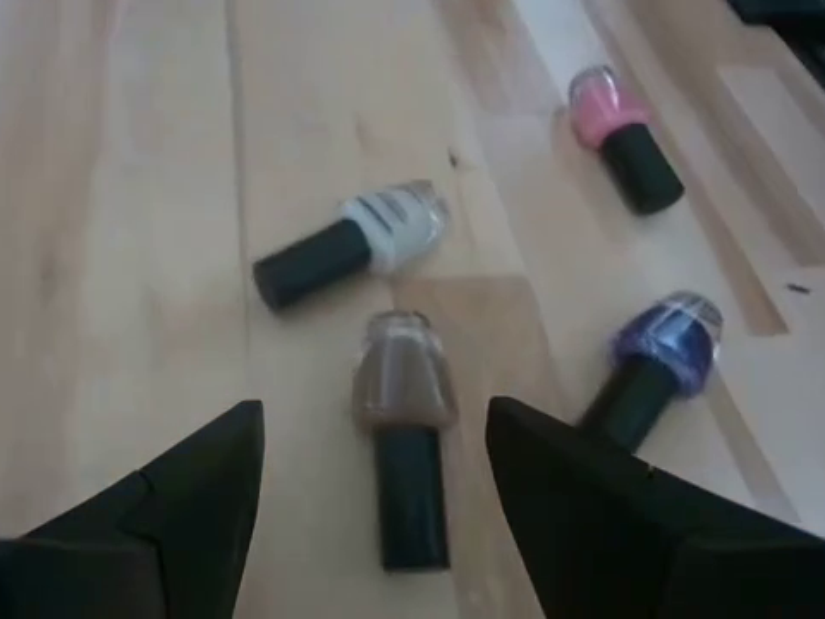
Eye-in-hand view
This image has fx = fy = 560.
If a pointer landed on the brown nail polish bottle at 403,396 when it was meant for the purple glitter bottle at 666,343, which direction would correct it, left or right? right
If you listed the objects in the order a Hebrew reader scans a line, which comes first, the brown nail polish bottle at 403,396 or the purple glitter bottle at 666,343? the purple glitter bottle
